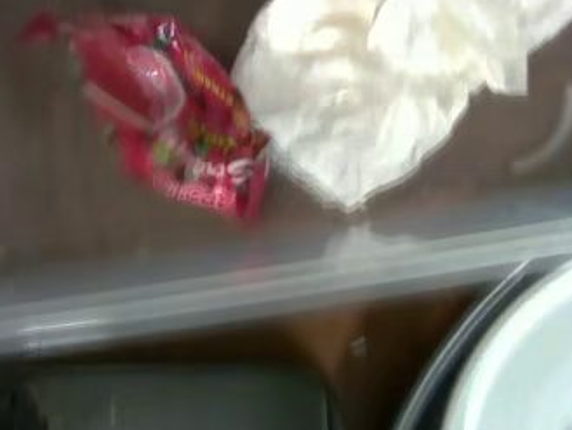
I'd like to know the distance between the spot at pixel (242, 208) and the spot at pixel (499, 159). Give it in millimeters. approx. 105 mm
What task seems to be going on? Possibly clearing up trash
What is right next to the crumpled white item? A shiny red wrapper
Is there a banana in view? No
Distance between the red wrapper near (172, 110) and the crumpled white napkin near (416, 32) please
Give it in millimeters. approx. 95 mm
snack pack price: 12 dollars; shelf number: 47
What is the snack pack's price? The snack pack's price is 12 dollars.
